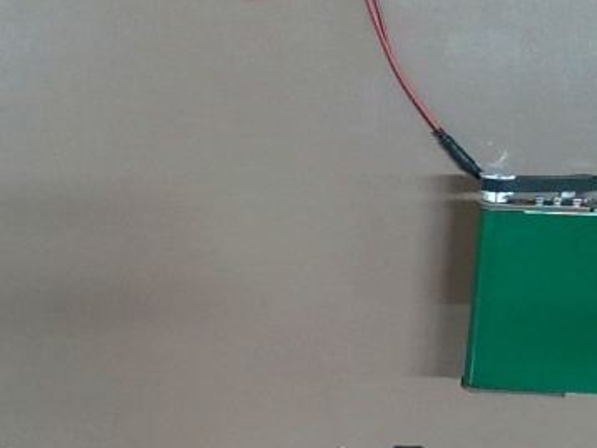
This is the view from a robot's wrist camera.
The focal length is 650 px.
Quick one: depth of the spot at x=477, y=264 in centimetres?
About 53.1 centimeters
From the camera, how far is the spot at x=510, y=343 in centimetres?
About 53.8 centimeters
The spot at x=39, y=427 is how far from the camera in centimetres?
About 62.3 centimeters
